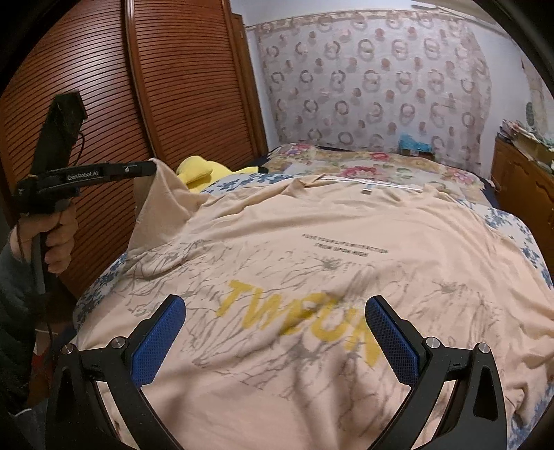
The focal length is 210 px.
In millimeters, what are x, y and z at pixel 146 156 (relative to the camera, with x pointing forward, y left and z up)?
(812, 596, 367)

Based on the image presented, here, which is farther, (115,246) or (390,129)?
(390,129)

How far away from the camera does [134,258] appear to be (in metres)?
0.313

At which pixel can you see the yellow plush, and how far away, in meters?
[197, 170], 0.727 meters

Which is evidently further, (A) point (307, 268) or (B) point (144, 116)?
(B) point (144, 116)

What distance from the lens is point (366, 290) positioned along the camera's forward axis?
197mm

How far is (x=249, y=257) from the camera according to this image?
0.275m

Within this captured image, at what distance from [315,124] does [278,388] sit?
2.242 meters

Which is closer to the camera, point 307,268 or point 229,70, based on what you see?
point 307,268

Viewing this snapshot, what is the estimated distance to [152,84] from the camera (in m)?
0.668

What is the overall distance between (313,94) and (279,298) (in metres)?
2.148

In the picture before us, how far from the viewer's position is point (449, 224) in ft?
0.793

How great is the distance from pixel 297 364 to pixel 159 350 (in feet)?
0.367

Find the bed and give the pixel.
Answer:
(512,221)

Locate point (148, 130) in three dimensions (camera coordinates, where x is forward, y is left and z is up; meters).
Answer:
(0.756, 0.574, 0.476)

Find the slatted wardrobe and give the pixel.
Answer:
(87,86)

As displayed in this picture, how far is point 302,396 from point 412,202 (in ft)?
1.023

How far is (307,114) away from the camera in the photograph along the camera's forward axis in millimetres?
1921

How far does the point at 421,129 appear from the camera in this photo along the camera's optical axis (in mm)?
1432

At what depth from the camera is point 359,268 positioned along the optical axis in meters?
0.222
